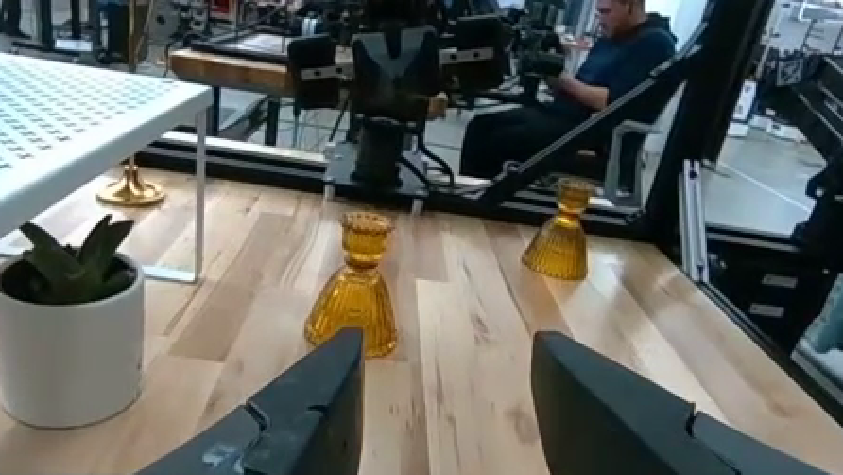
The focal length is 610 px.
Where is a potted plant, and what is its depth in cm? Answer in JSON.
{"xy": [65, 294], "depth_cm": 32.3}
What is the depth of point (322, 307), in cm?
45.7
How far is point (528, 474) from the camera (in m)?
0.357
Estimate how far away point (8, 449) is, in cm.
30.8
